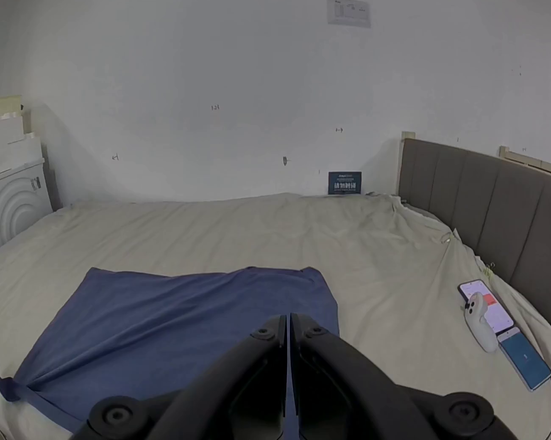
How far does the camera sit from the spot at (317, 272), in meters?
0.557 meters
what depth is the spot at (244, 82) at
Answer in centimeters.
103.6 centimeters
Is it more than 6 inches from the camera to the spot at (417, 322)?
yes
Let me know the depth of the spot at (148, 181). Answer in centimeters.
123.5 centimeters
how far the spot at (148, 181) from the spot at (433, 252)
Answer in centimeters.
137.3 centimeters
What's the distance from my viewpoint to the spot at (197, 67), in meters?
1.006 meters
